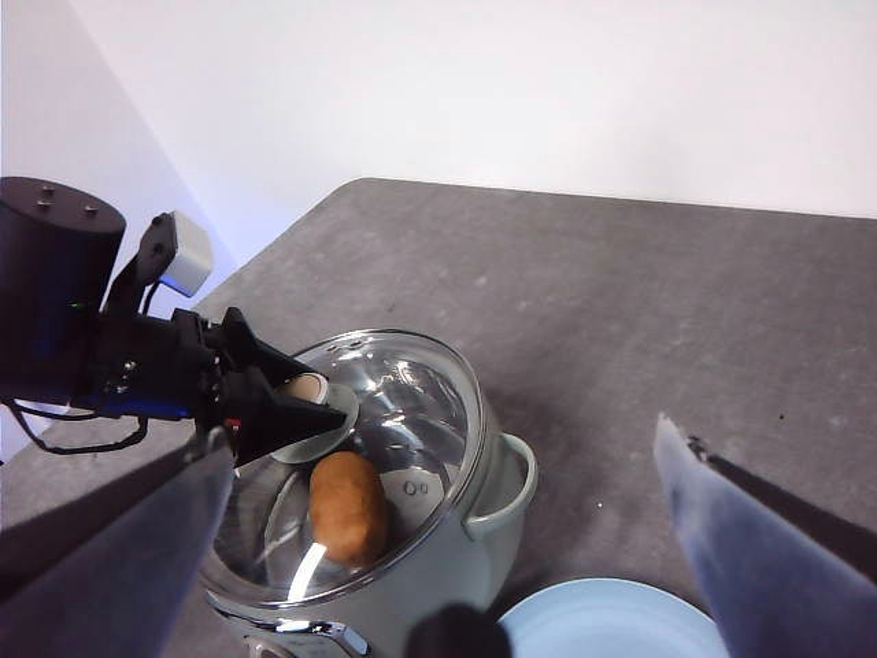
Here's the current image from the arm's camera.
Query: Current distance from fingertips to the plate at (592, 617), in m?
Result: 0.363
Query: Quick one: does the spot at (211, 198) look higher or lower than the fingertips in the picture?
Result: higher
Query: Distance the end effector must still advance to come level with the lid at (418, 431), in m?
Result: 0.355
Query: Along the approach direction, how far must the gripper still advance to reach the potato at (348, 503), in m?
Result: 0.258
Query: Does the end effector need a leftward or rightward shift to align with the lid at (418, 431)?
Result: left
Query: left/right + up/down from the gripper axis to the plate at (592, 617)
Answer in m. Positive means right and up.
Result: (0.101, -0.274)
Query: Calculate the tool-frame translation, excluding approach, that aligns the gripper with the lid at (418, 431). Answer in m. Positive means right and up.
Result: (-0.026, -0.208)
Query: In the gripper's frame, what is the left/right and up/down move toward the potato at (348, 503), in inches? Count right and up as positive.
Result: (-2.9, -8.3)
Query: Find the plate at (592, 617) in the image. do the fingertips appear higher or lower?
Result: higher
